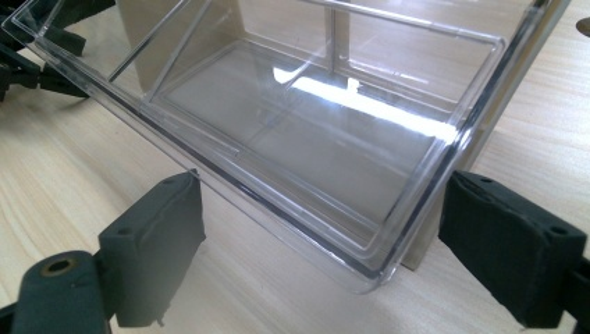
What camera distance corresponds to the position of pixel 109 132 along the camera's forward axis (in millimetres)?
261

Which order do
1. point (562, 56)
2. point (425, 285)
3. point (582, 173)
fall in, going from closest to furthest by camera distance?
point (425, 285) < point (582, 173) < point (562, 56)

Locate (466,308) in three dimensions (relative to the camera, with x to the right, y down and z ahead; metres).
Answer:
(0.084, 0.069, 0.146)

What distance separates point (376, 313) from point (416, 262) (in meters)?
0.034

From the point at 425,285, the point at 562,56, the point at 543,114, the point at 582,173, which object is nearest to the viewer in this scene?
the point at 425,285

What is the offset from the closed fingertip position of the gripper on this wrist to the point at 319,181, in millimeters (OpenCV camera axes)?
(8, 3, 88)

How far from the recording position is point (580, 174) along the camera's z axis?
18.5cm

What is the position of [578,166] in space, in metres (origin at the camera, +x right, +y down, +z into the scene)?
(0.179, 0.000, 0.189)

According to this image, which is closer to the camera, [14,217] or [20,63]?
[14,217]

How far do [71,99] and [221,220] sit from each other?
229mm

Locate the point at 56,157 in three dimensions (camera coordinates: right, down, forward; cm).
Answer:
(-19.6, -0.7, 24.8)

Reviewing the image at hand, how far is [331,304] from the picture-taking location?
0.154 meters

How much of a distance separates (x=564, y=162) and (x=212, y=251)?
0.228m

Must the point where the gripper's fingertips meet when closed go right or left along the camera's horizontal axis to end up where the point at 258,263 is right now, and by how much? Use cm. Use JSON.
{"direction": "left", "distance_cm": 3.0}

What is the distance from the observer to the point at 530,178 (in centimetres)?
18.7

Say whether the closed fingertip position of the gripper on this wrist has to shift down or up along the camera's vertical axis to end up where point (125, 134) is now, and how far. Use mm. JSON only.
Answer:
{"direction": "up", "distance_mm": 34}

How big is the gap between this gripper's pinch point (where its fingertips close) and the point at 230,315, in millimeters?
93

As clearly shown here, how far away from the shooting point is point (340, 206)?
18.7 centimetres

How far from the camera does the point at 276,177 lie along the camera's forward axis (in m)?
0.207

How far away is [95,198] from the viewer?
8.48 inches

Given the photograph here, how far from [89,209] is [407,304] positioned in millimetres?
212

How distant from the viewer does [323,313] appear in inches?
5.97

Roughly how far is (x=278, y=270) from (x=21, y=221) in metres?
0.187

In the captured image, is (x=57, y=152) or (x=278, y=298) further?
(x=57, y=152)

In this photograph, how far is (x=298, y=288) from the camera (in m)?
0.161

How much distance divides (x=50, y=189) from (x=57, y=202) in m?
0.017
